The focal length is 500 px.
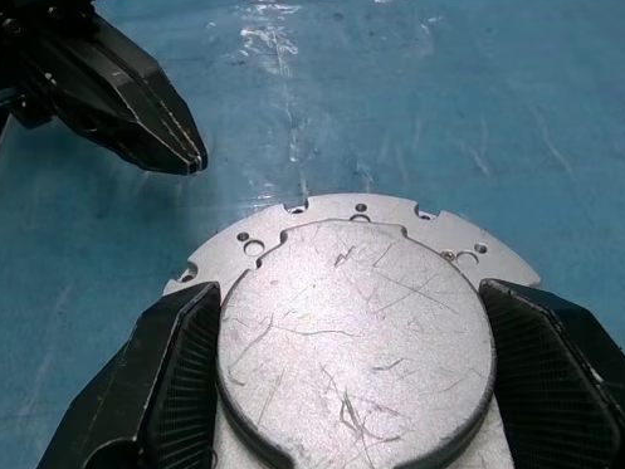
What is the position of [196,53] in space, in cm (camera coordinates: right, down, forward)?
(-6.1, -9.5, 26.2)

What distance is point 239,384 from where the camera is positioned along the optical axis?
8.1 cm

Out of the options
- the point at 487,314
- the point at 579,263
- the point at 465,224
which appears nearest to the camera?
the point at 487,314

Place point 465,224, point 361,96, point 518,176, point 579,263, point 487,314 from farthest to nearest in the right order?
1. point 361,96
2. point 518,176
3. point 579,263
4. point 465,224
5. point 487,314

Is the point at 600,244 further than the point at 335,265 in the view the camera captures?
Yes

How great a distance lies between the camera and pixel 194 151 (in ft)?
0.453

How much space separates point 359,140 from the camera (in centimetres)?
21.2

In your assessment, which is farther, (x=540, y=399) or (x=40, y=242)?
(x=40, y=242)

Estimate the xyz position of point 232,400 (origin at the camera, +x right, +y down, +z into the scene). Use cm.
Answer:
(-1.3, 2.7, 7.9)

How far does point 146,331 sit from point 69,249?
0.356ft

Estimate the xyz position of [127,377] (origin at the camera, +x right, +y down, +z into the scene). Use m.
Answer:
(-0.026, 0.020, 0.067)

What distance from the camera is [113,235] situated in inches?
6.81

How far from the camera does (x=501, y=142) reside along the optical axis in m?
0.212

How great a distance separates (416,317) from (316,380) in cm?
2.3

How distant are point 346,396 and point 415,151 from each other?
146mm

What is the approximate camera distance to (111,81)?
134mm

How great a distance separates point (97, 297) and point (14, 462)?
52mm

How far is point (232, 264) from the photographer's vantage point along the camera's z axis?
109 millimetres

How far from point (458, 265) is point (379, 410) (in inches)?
1.67

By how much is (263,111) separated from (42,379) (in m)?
0.143

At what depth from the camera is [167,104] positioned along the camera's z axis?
0.139 m

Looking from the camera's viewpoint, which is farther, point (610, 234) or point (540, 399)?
point (610, 234)

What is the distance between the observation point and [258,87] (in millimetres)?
240
